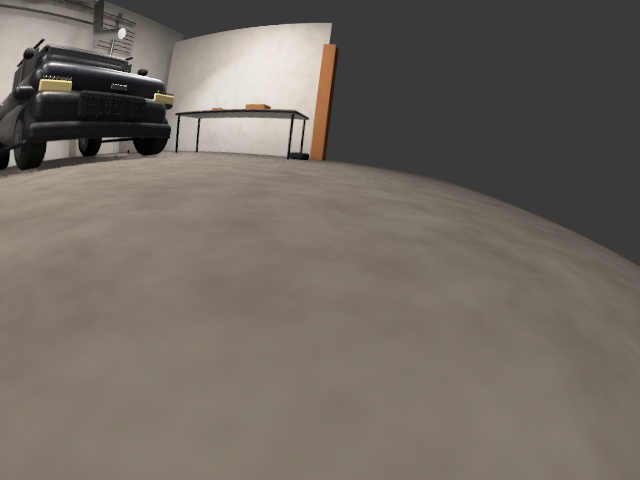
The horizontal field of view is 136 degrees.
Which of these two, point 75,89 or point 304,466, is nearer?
point 304,466

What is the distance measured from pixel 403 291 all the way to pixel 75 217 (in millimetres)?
692

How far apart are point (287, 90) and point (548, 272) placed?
6684 mm

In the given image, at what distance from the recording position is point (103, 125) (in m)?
2.199

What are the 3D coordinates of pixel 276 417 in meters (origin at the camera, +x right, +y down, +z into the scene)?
(-0.027, 0.112, 0.143)

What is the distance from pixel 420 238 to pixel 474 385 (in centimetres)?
44.3

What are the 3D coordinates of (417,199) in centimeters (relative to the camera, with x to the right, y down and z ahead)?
(49.4, -20.5, 129.8)

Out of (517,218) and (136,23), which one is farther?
(136,23)

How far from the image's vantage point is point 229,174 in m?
1.409

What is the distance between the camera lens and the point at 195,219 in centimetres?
52.7

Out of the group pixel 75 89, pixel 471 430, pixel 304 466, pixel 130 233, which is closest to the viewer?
pixel 304 466

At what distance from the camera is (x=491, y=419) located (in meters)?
0.139

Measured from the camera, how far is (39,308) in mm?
166

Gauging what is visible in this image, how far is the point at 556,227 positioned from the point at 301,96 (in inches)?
234.95

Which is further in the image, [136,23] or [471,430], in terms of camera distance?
[136,23]

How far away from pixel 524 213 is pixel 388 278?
7.061 ft

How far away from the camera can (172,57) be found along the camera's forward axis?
615.4cm

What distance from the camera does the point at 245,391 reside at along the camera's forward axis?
160mm

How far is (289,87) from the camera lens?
5827 mm

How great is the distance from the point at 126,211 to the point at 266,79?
22.019 ft

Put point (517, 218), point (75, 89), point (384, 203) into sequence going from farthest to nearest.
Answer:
point (75, 89)
point (517, 218)
point (384, 203)

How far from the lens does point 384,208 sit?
2.957 ft

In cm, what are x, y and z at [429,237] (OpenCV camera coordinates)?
(26.1, -0.6, 60.7)
